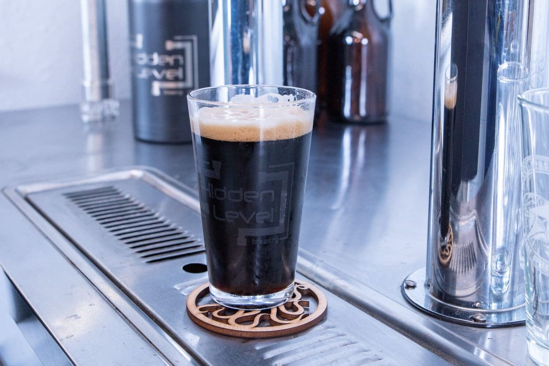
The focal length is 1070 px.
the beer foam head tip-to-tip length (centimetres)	8.0
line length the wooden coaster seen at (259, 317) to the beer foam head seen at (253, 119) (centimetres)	13.9
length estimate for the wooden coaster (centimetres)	9.4
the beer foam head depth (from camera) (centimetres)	69.3
